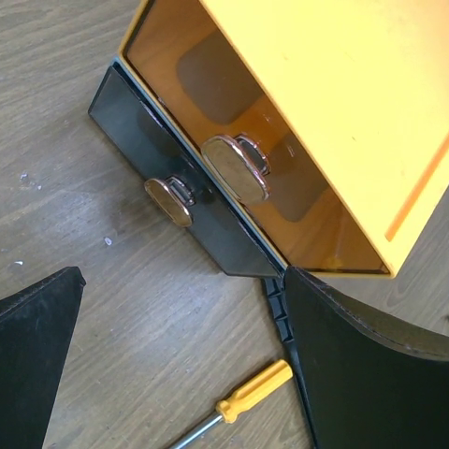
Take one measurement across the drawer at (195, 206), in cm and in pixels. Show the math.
True size ≈ 16.0 cm
Edge pixels: (101, 85), (250, 275)
Apparent size = √((250 − 101)² + (275 − 85)²) = 241 px
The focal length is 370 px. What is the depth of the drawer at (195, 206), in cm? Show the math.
Distance from the camera = focal length × true size ÷ apparent size = 370 × 16.0 ÷ 241 = 24.6 cm
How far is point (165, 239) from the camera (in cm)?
27.6
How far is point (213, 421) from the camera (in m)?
0.28
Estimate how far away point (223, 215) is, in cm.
22.9
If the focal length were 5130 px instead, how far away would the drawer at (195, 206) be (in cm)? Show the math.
Distance from the camera = focal length × true size ÷ apparent size = 5130 × 16.0 ÷ 241 = 340.6 cm
